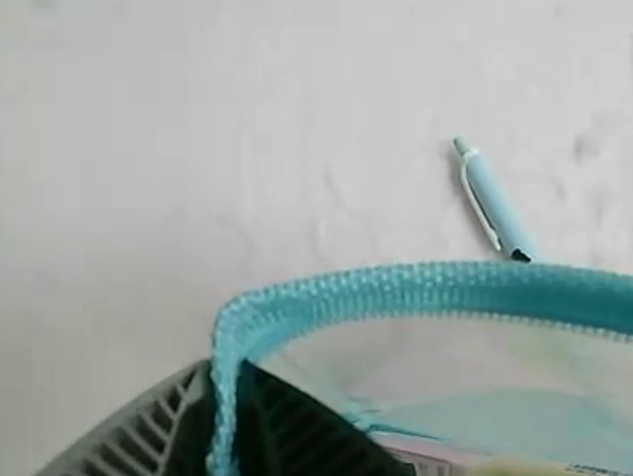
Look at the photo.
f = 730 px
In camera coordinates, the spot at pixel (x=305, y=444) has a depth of 0.107 metres.
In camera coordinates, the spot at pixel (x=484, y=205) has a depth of 0.288 metres.
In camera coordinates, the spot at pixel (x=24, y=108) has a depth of 0.309 metres.
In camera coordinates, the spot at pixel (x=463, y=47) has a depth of 0.298 metres.
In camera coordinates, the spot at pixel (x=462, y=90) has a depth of 0.296 metres.
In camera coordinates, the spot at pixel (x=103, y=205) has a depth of 0.299 metres.
